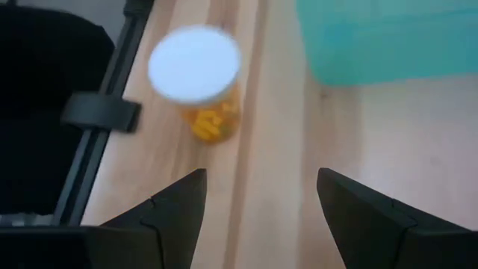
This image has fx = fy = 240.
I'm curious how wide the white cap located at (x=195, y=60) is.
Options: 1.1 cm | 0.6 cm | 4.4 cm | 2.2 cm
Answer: 4.4 cm
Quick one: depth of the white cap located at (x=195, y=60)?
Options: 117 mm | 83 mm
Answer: 117 mm
